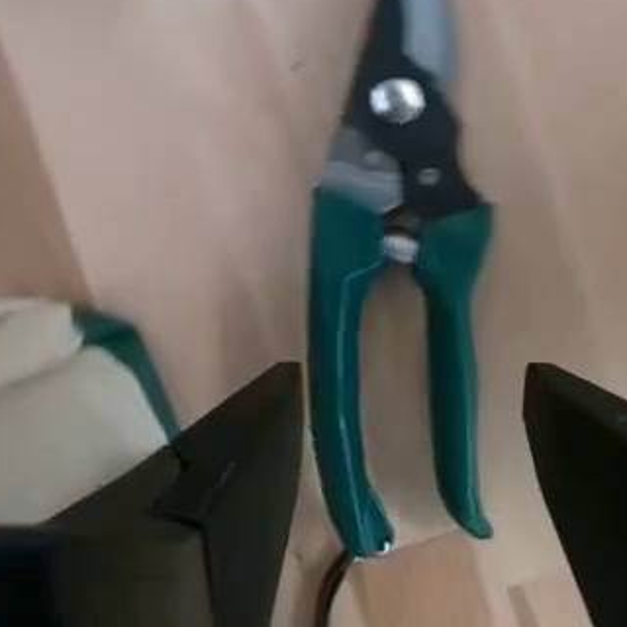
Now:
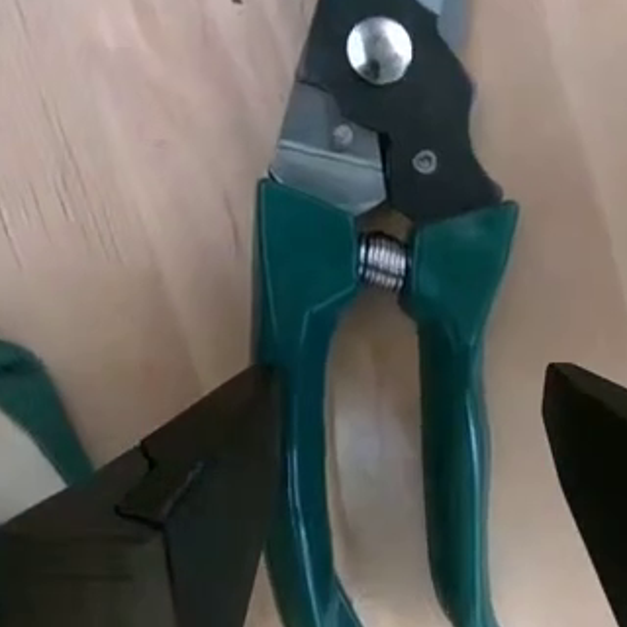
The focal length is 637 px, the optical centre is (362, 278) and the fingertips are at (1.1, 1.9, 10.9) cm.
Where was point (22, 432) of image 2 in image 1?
[133, 377]
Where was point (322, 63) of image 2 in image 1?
[358, 109]
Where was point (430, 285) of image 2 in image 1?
[433, 262]
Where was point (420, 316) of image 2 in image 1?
[426, 283]
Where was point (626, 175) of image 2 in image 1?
[572, 184]
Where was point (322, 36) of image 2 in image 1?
[357, 91]
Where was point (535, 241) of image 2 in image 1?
[509, 232]
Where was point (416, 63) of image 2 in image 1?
[423, 108]
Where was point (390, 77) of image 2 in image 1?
[406, 119]
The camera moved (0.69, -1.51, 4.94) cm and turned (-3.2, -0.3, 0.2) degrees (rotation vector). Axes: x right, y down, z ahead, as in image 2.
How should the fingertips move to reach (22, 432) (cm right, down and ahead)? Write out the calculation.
In image 1: (133, 377)
Lens distortion: small
With the camera's turn undone = (133, 377) rotated by (3.2, 0.3, -0.2) degrees = (139, 341)
Parallax in x = 139 - 22 = 117 px
Pixels from centre = 139 - 362 = -223 px
Depth = (focal length * move right - pixels from centre * move ahead) / parallax = (637 * 0.69 - (-223) * 4.94) / 117 = (439.53 - (-1101.62)) / 117 = 1541.15 / 117 = 13.2 cm
Right of the camera = (x - centre x) * depth / focal length = (22 - 362) * 13.2 / 637 = -7.0 cm
Down from the camera = (y - centre y) * depth / focal length = (432 - 278) * 13.2 / 637 = 3.2 cm
Offset = (right, down, depth) - fingertips = (-7.0, 3.2, 13.2) - (1.1, 1.9, 10.9) = (-8.1, 1.3, 2.3) cm
Between the fingers? no
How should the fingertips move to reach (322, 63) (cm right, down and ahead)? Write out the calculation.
In image 1: (358, 109)
Lens distortion: small
With the camera's turn undone = (358, 109) rotated by (3.2, 0.3, -0.2) degrees = (361, 70)
Parallax in x = 361 - 322 = 39 px
Pixels from centre = 361 - 362 = -1 px
Depth = (focal length * move right - pixels from centre * move ahead) / parallax = (637 * 0.69 - (-1) * 4.94) / 39 = (439.53 - (-4.94)) / 39 = 444.47 / 39 = 11.4 cm
Right of the camera = (x - centre x) * depth / focal length = (322 - 362) * 11.4 / 637 = -0.7 cm
Down from the camera = (y - centre y) * depth / focal length = (63 - 278) * 11.4 / 637 = -3.8 cm
Offset = (right, down, depth) - fingertips = (-0.7, -3.8, 11.4) - (1.1, 1.9, 10.9) = (-1.8, -5.7, 0.5) cm
Between the fingers? no
